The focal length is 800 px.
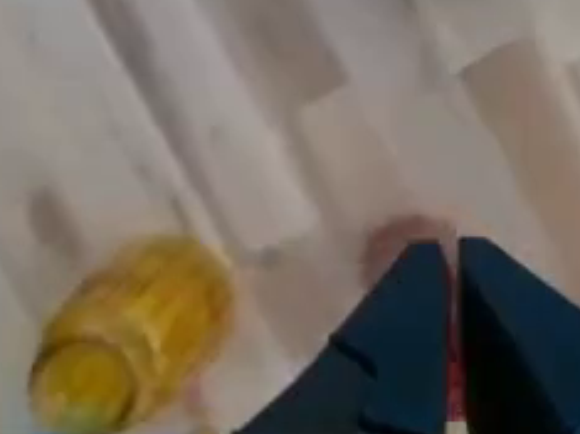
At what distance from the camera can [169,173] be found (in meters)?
0.375

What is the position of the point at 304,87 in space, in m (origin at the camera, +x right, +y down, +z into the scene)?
(0.007, -0.059, 0.364)

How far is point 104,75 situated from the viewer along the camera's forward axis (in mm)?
371

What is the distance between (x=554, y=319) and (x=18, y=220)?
0.343m

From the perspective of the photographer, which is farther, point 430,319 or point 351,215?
point 351,215

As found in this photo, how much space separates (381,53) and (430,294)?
11.25 inches

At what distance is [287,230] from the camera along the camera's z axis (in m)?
0.374

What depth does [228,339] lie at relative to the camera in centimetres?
38.4

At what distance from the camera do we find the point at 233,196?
1.228 ft

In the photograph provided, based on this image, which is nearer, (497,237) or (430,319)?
(430,319)

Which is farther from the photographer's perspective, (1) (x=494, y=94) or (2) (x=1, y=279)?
(2) (x=1, y=279)

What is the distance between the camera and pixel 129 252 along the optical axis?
376mm

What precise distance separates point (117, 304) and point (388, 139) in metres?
0.139

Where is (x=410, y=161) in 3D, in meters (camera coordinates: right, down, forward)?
(0.056, -0.026, 0.364)

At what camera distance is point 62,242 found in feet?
1.263

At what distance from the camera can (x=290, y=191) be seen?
371mm

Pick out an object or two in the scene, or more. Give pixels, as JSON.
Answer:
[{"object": "red vase", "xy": [408, 240]}]

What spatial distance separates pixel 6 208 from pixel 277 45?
146 mm
